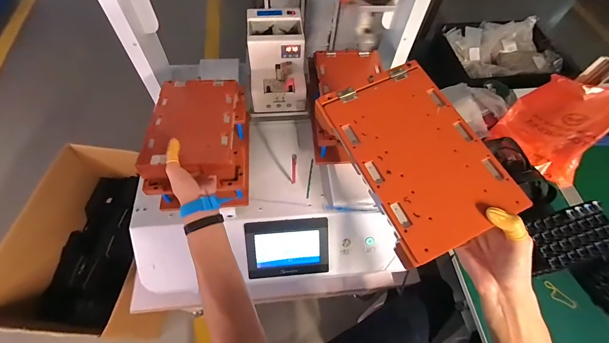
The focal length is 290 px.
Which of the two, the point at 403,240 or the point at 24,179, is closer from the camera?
the point at 403,240

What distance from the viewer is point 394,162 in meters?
0.372

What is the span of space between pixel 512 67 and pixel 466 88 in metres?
0.541

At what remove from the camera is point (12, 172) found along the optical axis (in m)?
1.616

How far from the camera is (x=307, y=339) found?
117.6 cm

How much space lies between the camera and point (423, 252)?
328 millimetres

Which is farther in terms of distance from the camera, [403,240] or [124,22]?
[124,22]

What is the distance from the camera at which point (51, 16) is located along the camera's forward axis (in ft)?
5.609

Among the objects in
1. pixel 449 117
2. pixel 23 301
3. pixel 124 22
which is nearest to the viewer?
pixel 449 117

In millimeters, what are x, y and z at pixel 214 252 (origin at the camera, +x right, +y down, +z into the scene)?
(-144, 130, 470)

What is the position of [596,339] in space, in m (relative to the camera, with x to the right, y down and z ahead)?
(0.572, 0.328, 0.577)

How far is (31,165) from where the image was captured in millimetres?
1690

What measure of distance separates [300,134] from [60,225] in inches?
40.66

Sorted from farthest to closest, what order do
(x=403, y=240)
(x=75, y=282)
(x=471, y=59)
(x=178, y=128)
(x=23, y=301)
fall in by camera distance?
(x=471, y=59)
(x=75, y=282)
(x=23, y=301)
(x=178, y=128)
(x=403, y=240)

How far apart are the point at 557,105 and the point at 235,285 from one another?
770 mm

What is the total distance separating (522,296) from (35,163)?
2.275m

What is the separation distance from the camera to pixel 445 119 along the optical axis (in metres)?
0.395

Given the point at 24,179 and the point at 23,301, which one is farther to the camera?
the point at 24,179

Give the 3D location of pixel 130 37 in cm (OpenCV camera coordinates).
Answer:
(-39.3, -30.2, 66.5)

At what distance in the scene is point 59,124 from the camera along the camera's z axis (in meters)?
1.793

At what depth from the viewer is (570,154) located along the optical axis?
69.1cm

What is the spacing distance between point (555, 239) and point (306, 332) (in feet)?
3.065

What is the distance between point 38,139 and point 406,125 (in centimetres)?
216.3
